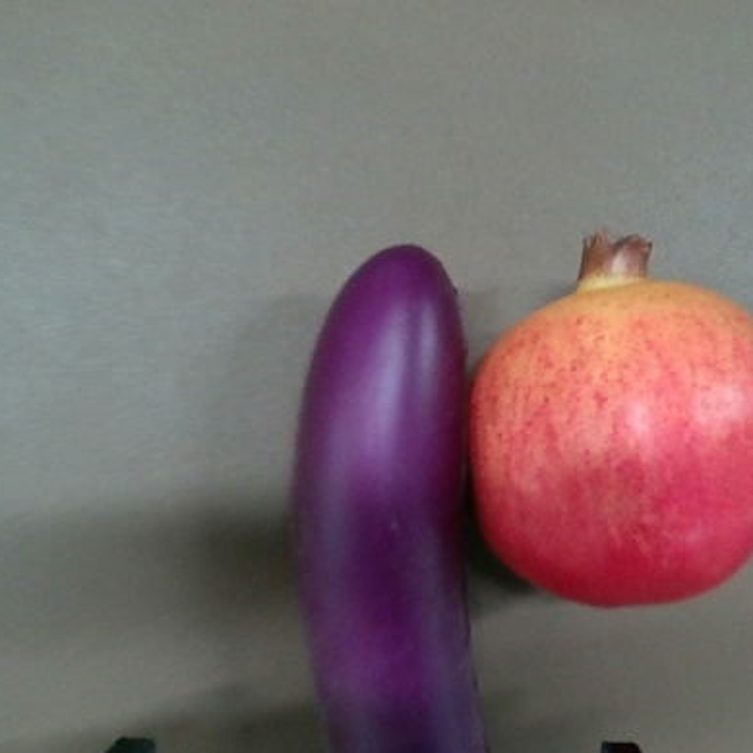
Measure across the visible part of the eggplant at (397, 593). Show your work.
True span ~ 3.8 cm
Edges: (303, 602), (463, 587)
Span in the image = sqrt((463 - 303)**2 + (602 - 587)**2) = 161 px
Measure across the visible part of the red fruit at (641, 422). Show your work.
True span ~ 7.4 cm
Edges: (527, 581), (729, 302)
Span in the image = sqrt((729 - 527)**2 + (581 - 302)**2) = 344 px
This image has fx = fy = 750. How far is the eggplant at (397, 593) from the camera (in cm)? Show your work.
Depth = focal length * true span / span in the image = 750 * 3.8 / 161 = 17.7 cm
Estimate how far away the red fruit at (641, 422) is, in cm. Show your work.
Depth = focal length * true span / span in the image = 750 * 7.4 / 344 = 16.1 cm
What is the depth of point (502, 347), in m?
0.17
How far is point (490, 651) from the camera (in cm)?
21.2
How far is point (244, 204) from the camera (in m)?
0.18
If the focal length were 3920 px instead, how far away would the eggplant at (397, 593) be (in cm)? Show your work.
Depth = focal length * true span / span in the image = 3920 * 3.8 / 161 = 92.5 cm
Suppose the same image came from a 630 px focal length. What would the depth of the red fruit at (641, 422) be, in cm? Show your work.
Depth = focal length * true span / span in the image = 630 * 7.4 / 344 = 13.6 cm
